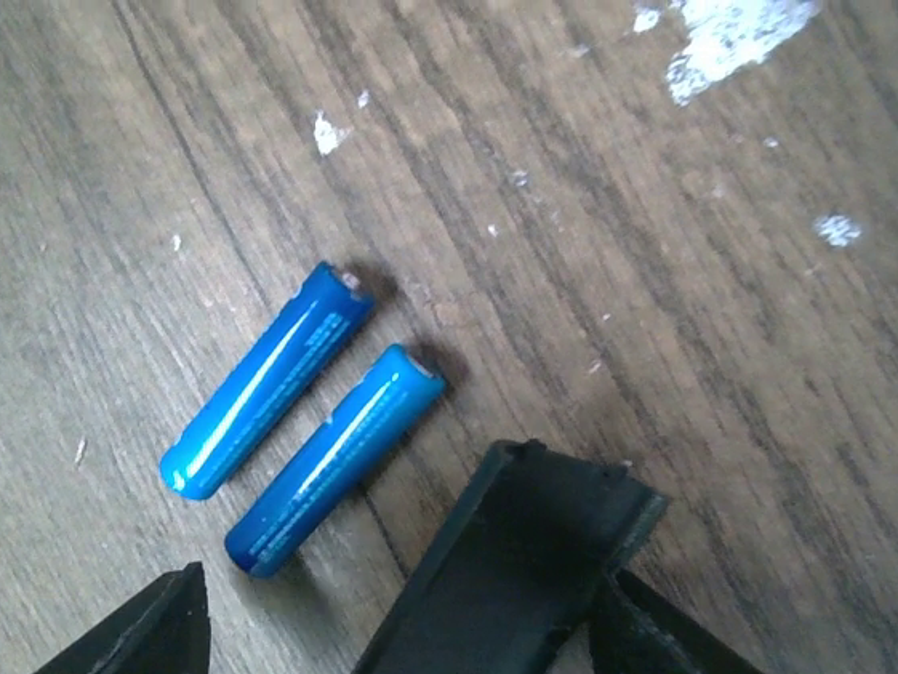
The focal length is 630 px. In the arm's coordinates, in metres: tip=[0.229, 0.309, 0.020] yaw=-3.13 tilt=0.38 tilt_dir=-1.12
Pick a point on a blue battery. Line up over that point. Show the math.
Blue battery: at (330, 304)
Spot straight below the gripper: (425, 609)
Error right in the image ≈ -0.013 m
Error up in the image ≈ 0.046 m
Image right, in the arm's axes = (cos(yaw), sin(yaw)) = (cos(-3.13), sin(-3.13)) = (-1.000, -0.012)
Image up, in the arm's axes = (-sin(yaw), cos(yaw)) = (0.012, -1.000)
Move = error right × image right + error up × image up = -0.013 × (-1.000, -0.012) + 0.046 × (0.012, -1.000) = (0.014, -0.046) m
Target = tip + move = (0.229, 0.309) + (0.014, -0.046) = (0.243, 0.263) m
Length of the move = √(0.014² + (-0.046)²) = 0.048 m
Lined up before the move (within 0.02 m)? 0.048 ≥ 0.02, so no
